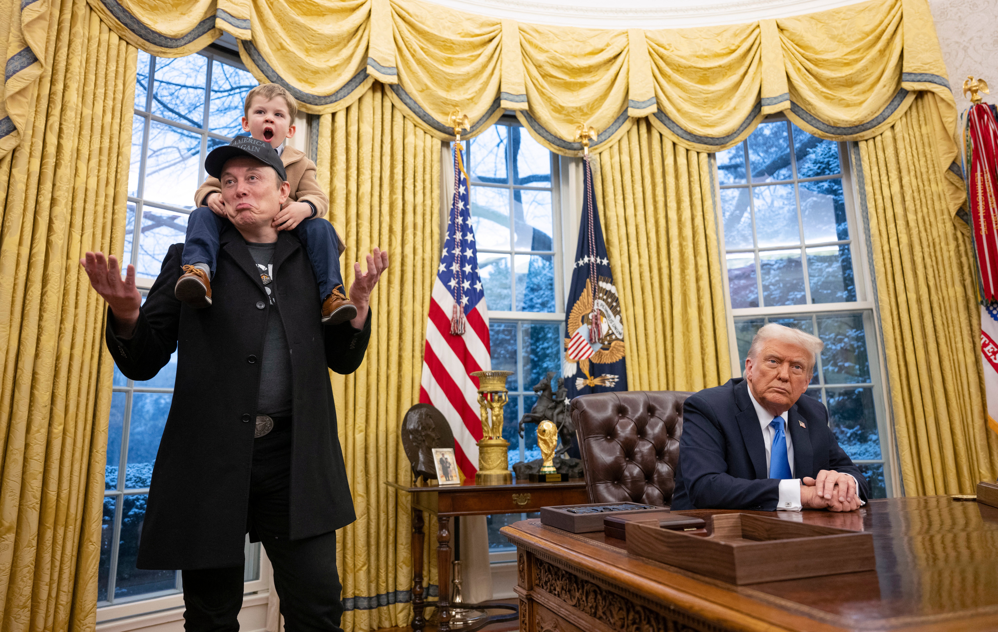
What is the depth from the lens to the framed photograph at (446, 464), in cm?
314.3
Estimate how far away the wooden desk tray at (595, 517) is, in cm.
121.9
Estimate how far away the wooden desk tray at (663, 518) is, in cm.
111.1
